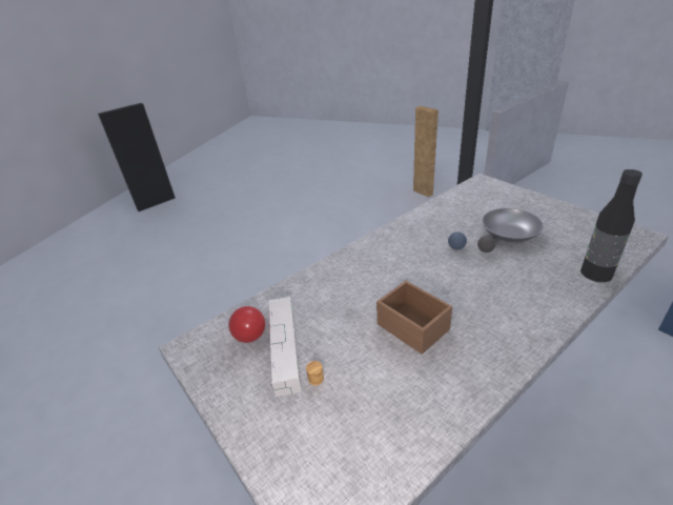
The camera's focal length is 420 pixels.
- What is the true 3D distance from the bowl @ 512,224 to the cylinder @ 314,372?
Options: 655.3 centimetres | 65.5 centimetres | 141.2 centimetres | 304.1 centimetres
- 65.5 centimetres
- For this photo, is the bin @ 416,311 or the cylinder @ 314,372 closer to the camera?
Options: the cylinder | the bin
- the cylinder
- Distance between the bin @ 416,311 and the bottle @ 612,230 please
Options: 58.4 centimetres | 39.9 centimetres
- 39.9 centimetres
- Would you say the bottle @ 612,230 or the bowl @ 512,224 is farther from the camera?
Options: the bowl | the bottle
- the bowl
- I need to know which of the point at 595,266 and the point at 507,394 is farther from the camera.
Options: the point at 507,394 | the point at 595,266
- the point at 595,266
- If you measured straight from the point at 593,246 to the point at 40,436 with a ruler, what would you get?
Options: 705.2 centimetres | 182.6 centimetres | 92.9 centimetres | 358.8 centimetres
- 182.6 centimetres
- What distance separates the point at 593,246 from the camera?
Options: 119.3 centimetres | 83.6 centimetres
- 83.6 centimetres
